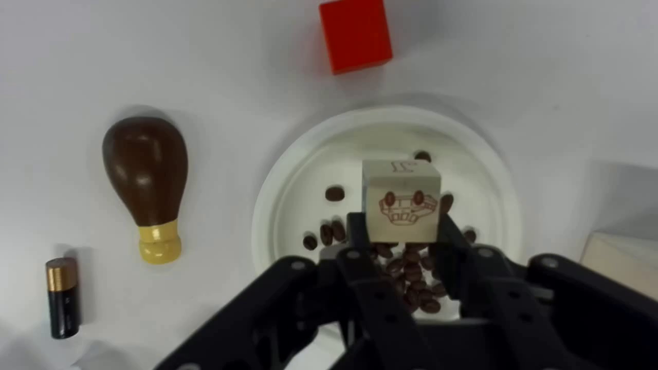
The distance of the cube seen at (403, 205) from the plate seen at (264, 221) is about 0.091 m.
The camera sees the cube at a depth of 0.153 m.
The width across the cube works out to 0.032 m.
